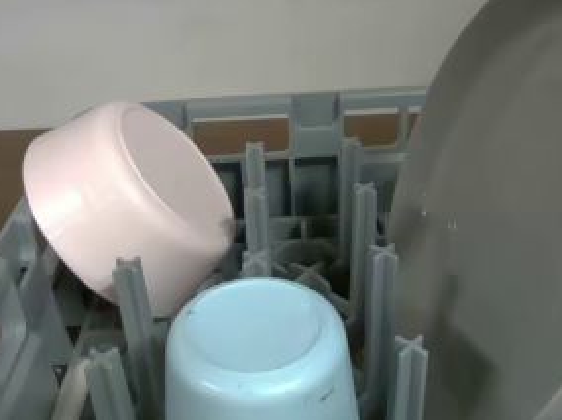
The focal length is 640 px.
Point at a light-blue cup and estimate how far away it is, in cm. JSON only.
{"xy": [258, 371], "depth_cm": 18.9}
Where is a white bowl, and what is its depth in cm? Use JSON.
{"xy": [126, 197], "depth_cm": 29.6}
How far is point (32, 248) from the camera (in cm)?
29.4
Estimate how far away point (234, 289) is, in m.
0.22
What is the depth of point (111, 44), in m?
0.60
